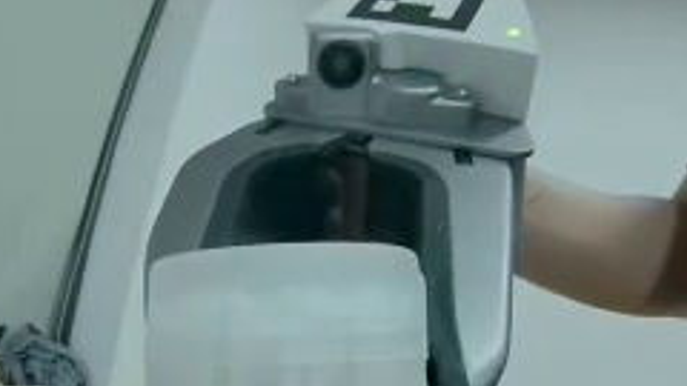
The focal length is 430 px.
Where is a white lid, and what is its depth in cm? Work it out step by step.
Position in the image: (296, 298)
Edges: (286, 244), (286, 361)
Apparent size = 361 − 244 = 117 px
Actual size ≈ 2.1 cm
Depth = focal length × actual size ÷ apparent size = 430 × 2.1 ÷ 117 = 7.7 cm
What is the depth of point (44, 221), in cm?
119.5
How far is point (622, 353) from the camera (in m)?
1.457
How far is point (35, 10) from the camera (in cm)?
104.3
